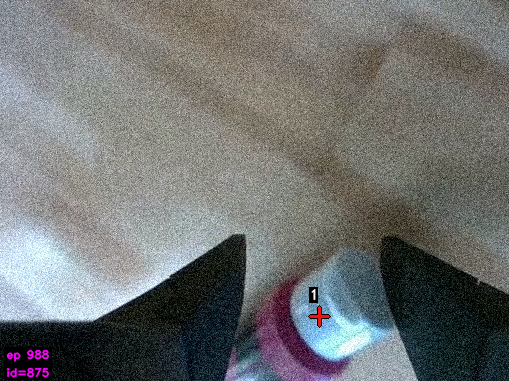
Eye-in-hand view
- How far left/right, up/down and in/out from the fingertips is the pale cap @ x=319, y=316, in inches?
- Left: 0.1 inches / down: 0.5 inches / back: 0.6 inches
